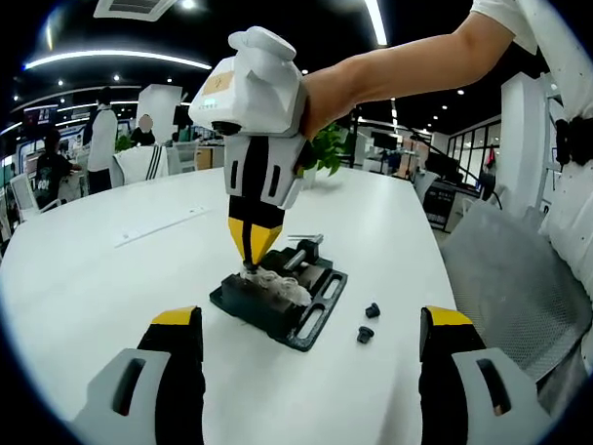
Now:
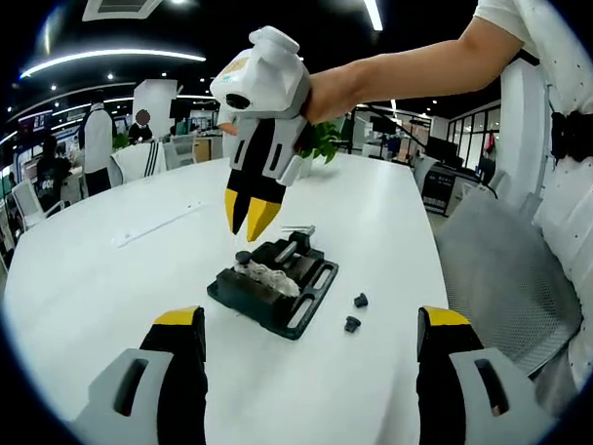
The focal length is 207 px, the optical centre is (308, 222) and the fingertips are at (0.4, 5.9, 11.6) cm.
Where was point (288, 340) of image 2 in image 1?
[297, 351]
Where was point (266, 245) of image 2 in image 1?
[272, 253]
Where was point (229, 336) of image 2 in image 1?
[234, 344]
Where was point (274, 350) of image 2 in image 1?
[282, 361]
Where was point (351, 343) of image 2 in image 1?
[364, 354]
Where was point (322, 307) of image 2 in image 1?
[332, 318]
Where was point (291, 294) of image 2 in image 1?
[301, 303]
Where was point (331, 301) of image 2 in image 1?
[340, 311]
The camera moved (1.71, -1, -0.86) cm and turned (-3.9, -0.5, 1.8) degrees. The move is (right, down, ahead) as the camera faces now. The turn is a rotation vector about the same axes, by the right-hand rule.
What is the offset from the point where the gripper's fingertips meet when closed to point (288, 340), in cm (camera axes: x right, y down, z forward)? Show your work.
Same point in image 1: (297, 351)
Lens distortion: too large to triangulate
Estimated depth ≈ 20.5 cm
Right of the camera ≈ -2.3 cm
Down from the camera ≈ 13.2 cm
From the fingertips = (right, down, depth) − fingertips = (-2.3, 13.2, 20.5) − (0.4, 5.9, 11.6) = (-2.7, 7.3, 8.9) cm
If I closed now, would that point be between the fingertips? no
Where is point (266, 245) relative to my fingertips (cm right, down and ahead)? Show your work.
Same point in image 1: (272, 253)
Lens distortion: small
Without the rotation = (272, 253) rotated by (3.9, 0.5, -1.8) degrees = (275, 240)
Disparity in x = 275 − 266 = 9 px, too small to triangulate
Estimated depth ≈ 32.7 cm
Right of the camera = (x − centre x) × depth ÷ focal length = (266 − 308) × 32.7 ÷ 207 = -6.6 cm
Down from the camera = (y − centre y) × depth ÷ focal length = (245 − 222) × 32.7 ÷ 207 = 3.6 cm
From the fingertips = (right, down, depth) − fingertips = (-6.6, 3.6, 32.7) − (0.4, 5.9, 11.6) = (-7.0, -2.3, 21.1) cm
If I closed now, would that point be between the fingertips? no
